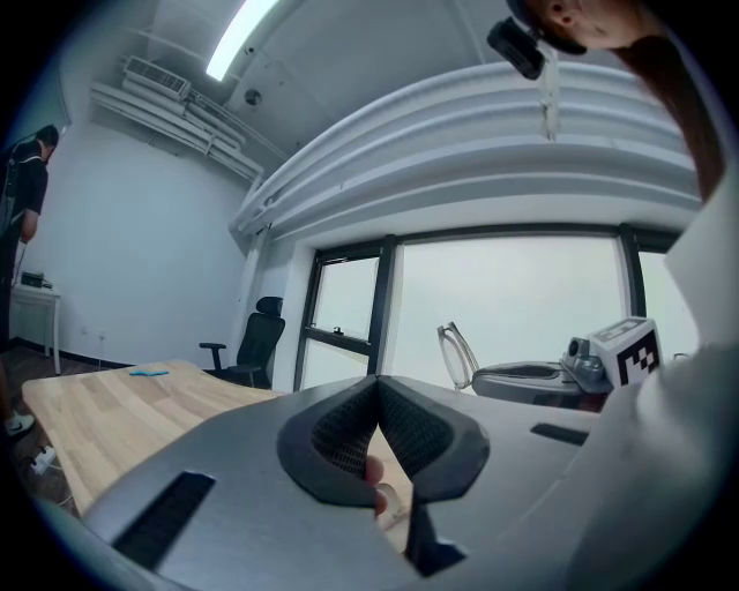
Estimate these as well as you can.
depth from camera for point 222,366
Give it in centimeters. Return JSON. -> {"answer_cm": 173.2}
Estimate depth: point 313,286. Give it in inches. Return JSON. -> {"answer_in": 70.0}
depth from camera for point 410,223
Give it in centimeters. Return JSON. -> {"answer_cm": 112.9}
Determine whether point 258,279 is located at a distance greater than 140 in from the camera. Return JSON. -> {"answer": false}
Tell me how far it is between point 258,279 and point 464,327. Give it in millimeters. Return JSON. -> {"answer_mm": 2218}
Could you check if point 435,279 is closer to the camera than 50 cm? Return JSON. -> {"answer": false}
